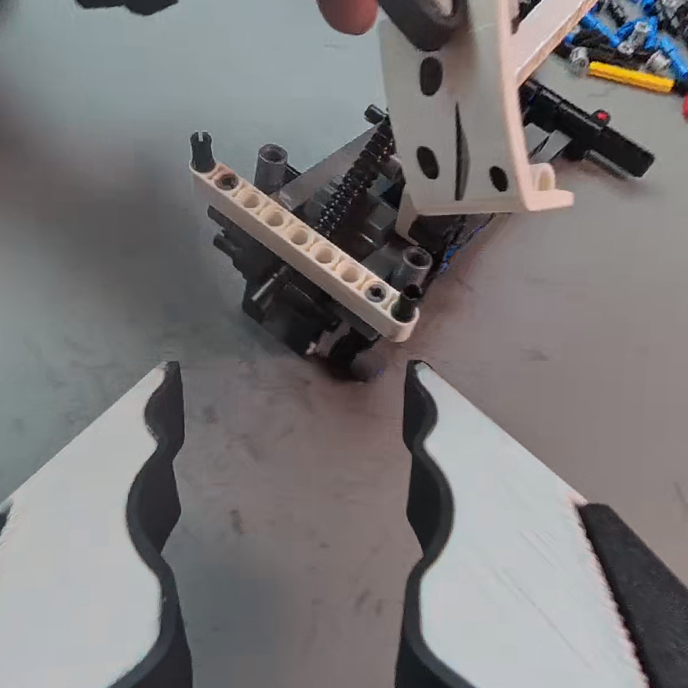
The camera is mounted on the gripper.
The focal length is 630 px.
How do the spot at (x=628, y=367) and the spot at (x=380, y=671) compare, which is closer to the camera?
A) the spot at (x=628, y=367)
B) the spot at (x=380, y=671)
B
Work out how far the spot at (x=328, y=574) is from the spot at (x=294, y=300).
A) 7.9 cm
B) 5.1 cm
A
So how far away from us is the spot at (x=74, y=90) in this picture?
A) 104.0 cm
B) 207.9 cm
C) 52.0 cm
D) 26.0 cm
D
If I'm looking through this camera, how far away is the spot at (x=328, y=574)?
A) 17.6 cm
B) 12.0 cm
A
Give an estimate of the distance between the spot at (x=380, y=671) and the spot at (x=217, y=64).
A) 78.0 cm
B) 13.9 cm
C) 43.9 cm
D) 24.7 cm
D
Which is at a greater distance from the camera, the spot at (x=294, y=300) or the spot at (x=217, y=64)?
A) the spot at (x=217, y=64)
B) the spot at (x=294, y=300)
A
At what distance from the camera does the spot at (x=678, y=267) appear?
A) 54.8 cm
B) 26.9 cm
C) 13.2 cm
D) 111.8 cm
B
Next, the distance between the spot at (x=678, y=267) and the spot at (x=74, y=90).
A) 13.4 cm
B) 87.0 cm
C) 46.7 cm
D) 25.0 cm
D
